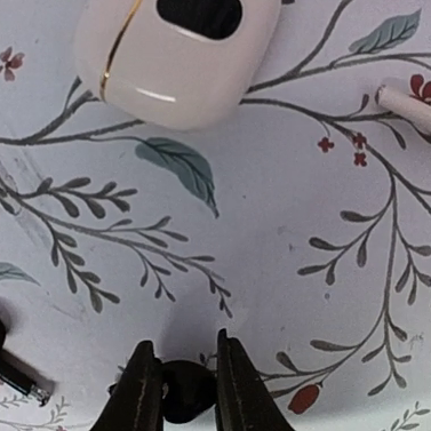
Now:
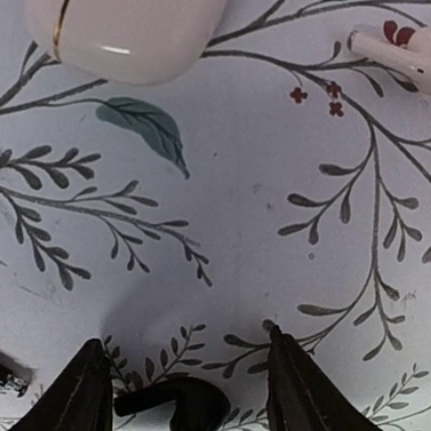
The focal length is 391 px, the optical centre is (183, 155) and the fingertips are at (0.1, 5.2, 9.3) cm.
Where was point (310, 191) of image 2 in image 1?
[330, 235]
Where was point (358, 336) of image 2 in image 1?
[365, 372]
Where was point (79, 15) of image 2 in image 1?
[125, 61]
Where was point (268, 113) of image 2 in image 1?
[296, 161]
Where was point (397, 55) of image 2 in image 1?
[421, 111]
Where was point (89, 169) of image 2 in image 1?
[126, 203]
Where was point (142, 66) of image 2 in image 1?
[183, 114]
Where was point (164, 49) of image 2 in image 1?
[204, 100]
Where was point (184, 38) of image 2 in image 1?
[224, 90]
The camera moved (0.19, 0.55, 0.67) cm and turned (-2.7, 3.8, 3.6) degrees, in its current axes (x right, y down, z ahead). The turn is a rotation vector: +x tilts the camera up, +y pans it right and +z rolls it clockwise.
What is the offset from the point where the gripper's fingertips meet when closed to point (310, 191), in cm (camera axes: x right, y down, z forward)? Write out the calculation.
Match in image 1: (330, 235)
Lens distortion: too large to triangulate
Depth ~ 9.5 cm
Right of the camera = (x - centre x) * depth / focal length = (310 - 183) * 9.5 / 391 = 3.1 cm
Down from the camera = (y - centre y) * depth / focal length = (191 - 155) * 9.5 / 391 = 0.9 cm
Offset = (right, down, depth) - fingertips = (3.1, 0.9, 9.5) - (0.1, 5.2, 9.3) = (3.0, -4.3, 0.2) cm
Between the fingers? no
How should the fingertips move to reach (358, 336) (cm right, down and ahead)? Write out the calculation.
Match in image 1: (365, 372)
Lens distortion: too large to triangulate
Depth ~ 9.4 cm
Right of the camera ~ 4.9 cm
Down from the camera ~ 5.1 cm
Offset = (right, down, depth) - fingertips = (4.9, 5.1, 9.4) - (0.1, 5.2, 9.3) = (4.8, -0.1, 0.1) cm
Between the fingers? maybe
